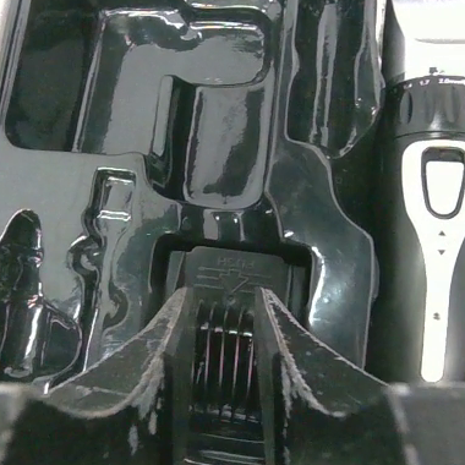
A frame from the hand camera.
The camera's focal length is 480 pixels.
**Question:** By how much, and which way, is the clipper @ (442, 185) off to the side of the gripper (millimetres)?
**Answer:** right 68 millimetres

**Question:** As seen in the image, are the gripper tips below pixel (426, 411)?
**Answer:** no

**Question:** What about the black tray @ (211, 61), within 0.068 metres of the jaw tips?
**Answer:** no

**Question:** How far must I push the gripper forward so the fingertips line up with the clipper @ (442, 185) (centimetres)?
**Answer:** roughly 2.8 centimetres

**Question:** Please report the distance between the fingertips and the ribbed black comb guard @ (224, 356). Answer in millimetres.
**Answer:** roughly 21 millimetres

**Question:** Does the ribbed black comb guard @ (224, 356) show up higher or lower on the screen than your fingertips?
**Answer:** lower

